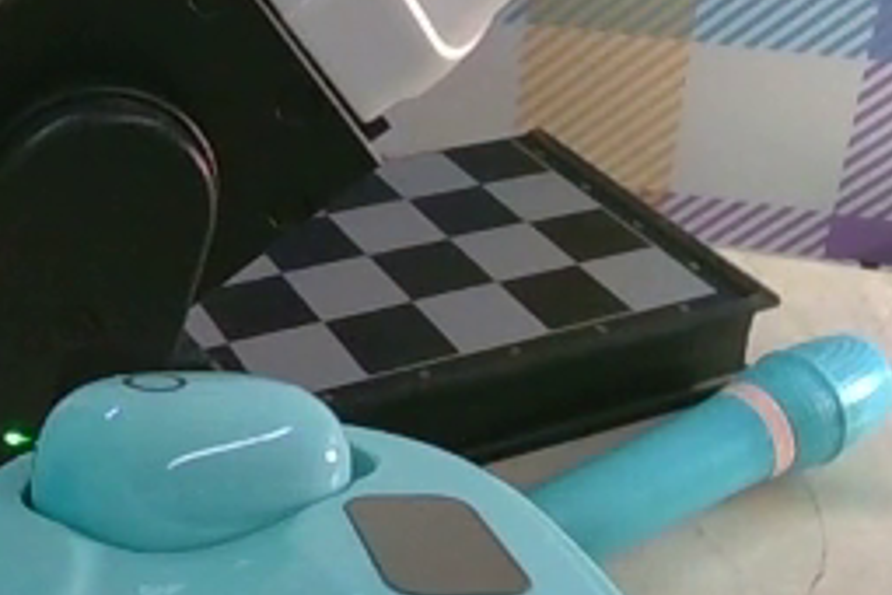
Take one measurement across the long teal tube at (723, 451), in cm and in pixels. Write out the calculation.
Actual size ≈ 3.4 cm
Endpoints: (696, 403), (744, 488)
Size in pixels = √((744 − 696)² + (488 − 403)²) = 98 px
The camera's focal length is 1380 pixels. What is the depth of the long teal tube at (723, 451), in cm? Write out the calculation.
Depth = focal length × actual size / size in pixels = 1380 × 3.4 / 98 = 47.9 cm
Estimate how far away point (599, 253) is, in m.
0.589
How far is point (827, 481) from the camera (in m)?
0.522
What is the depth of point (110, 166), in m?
0.184
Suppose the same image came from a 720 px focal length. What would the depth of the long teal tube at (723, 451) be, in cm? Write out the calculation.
Depth = focal length × actual size / size in pixels = 720 × 3.4 / 98 = 25.0 cm
